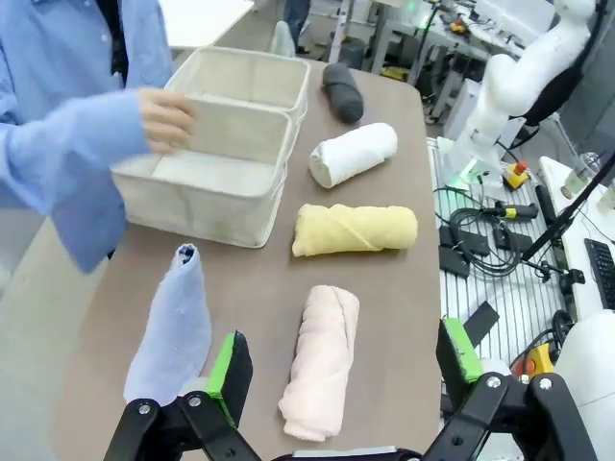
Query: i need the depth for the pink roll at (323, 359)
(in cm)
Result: 44.4 cm.
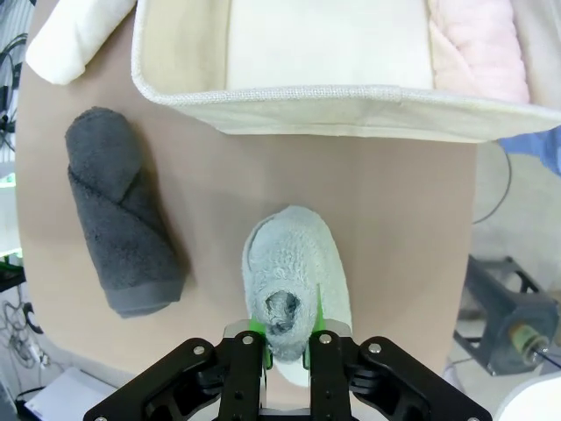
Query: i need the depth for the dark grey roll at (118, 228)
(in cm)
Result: 25.8 cm.
